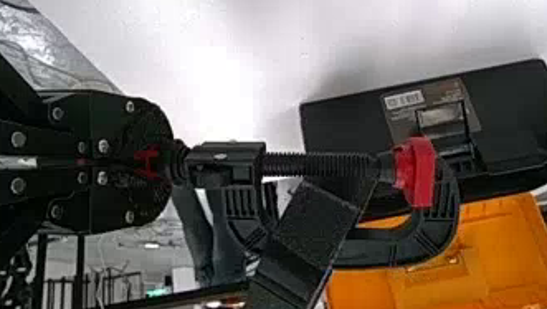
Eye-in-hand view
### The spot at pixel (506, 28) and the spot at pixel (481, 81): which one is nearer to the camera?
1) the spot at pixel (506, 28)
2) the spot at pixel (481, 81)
1

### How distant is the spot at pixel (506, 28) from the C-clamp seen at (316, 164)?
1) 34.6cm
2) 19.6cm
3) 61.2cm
1

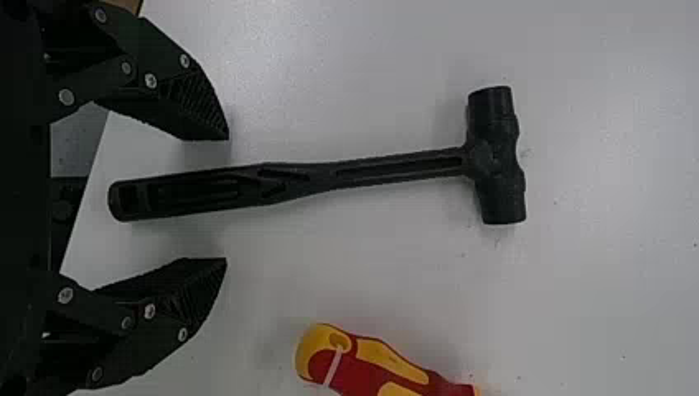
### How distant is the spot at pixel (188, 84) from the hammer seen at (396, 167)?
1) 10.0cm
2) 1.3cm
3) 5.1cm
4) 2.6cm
1

